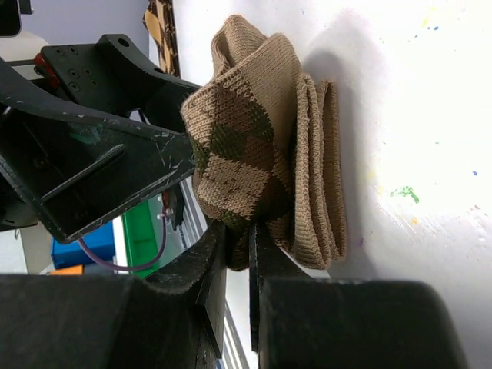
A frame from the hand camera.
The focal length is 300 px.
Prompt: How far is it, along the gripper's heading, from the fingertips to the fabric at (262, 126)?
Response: 0.007 meters.

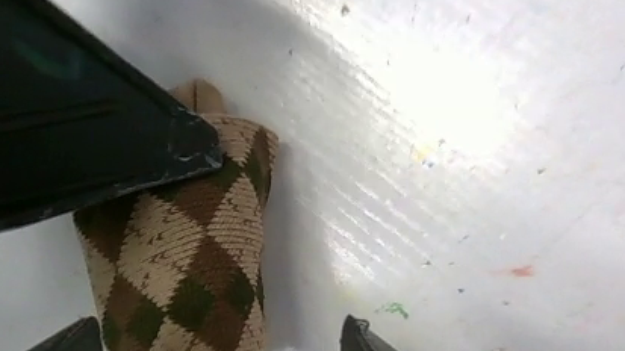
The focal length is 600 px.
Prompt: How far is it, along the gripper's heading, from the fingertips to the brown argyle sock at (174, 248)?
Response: 0.030 meters.

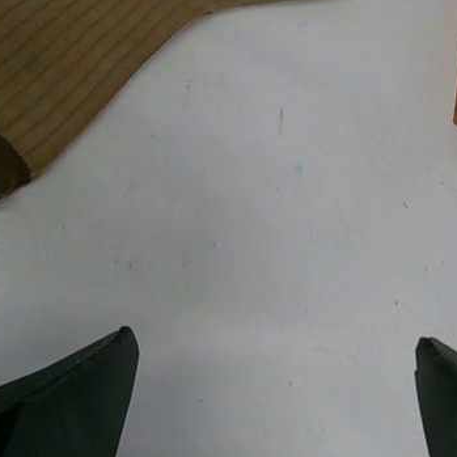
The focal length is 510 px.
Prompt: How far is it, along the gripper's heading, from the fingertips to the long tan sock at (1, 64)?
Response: 0.134 meters.

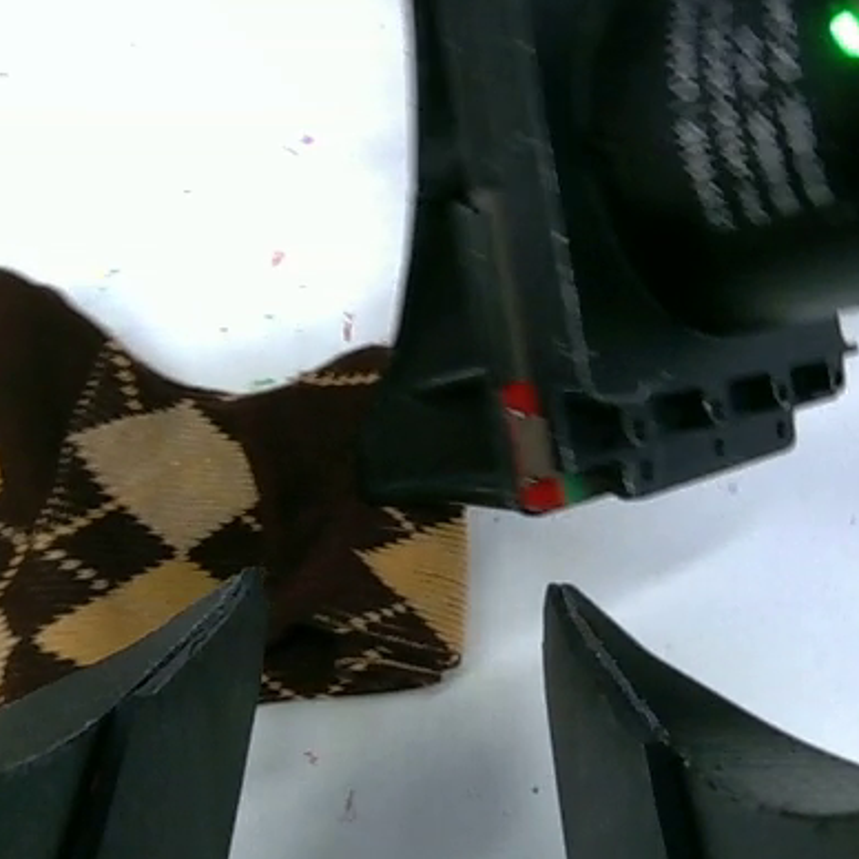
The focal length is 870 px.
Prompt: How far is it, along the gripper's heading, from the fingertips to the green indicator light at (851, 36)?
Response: 0.013 meters.

